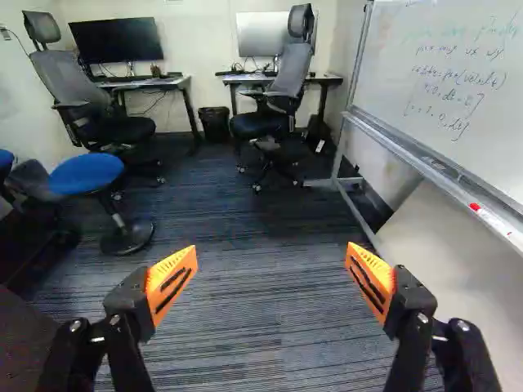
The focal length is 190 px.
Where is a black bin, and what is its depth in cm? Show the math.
Location: (213, 118)
Opposite edges: (213, 107), (213, 142)
Span in the image = 142 − 107 = 35 px
Physical span ≈ 42.2 cm
Depth = focal length × physical span ÷ span in the image = 190 × 42.2 ÷ 35 = 229.1 cm
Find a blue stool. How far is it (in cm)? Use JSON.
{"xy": [87, 173], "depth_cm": 94.1}
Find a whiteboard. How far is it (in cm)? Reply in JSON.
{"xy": [440, 79], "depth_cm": 67.7}
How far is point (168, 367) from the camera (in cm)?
79.5
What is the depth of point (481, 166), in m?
0.568
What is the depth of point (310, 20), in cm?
132.2
